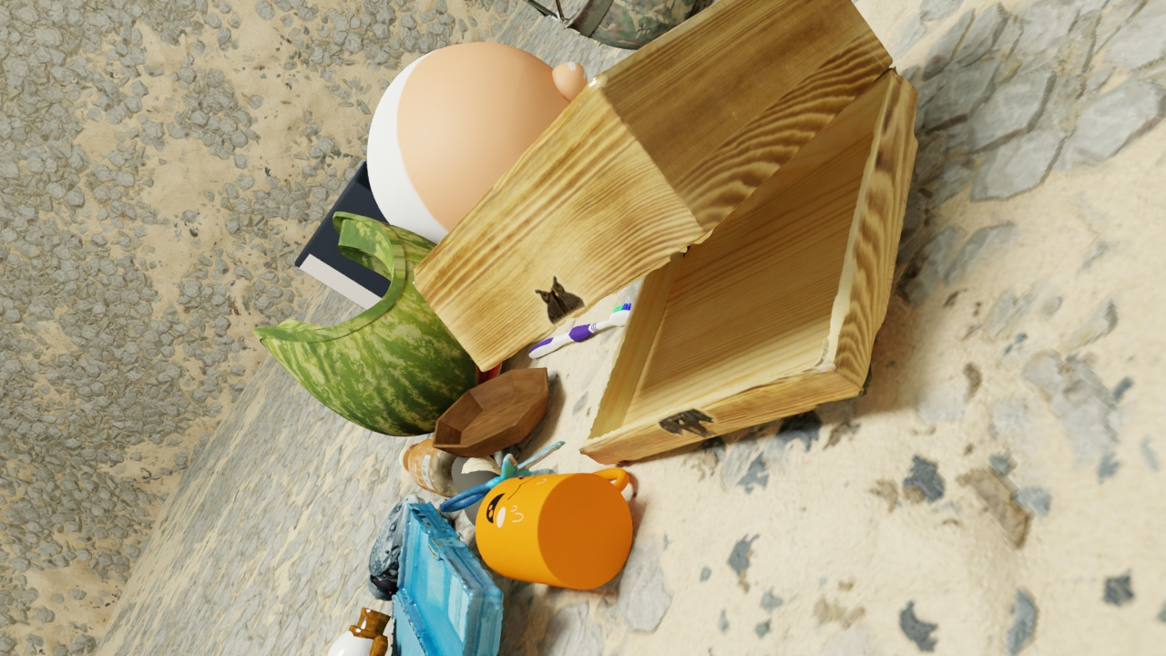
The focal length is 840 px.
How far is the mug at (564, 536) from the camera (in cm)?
61.4
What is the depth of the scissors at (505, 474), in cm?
66.8
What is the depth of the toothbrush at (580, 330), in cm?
83.4
